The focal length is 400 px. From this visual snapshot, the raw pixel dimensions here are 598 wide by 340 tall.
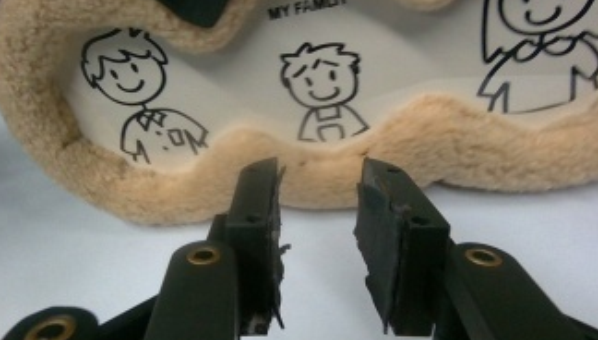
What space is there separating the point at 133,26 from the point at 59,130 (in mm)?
62

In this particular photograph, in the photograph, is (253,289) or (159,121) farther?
(159,121)

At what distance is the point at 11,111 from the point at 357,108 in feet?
0.48

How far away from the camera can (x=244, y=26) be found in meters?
0.15

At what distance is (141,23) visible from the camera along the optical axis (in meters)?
0.14

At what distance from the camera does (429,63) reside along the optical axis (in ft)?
0.54

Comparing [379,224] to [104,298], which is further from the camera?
[104,298]

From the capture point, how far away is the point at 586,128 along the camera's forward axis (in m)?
0.17

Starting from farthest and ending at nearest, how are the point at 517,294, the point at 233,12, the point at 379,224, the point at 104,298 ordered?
the point at 104,298 → the point at 233,12 → the point at 379,224 → the point at 517,294

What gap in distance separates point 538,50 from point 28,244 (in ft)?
0.90

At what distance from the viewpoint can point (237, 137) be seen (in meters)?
0.18

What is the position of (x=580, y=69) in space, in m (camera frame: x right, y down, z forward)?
(0.111, -0.040, 0.164)

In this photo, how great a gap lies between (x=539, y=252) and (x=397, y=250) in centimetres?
12.3

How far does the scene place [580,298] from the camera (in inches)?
6.09

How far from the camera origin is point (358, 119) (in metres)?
0.18

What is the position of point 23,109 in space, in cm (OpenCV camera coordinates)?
(-11.6, -2.5, 16.2)

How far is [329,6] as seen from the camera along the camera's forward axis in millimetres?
149

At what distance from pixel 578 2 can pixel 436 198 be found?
3.68 inches

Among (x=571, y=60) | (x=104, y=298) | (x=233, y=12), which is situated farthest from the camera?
(x=104, y=298)

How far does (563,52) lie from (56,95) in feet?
0.68

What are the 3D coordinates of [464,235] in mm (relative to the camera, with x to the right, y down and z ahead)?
(72, 29, 179)

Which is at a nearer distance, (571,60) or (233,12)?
(233,12)

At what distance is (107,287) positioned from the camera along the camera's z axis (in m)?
0.20
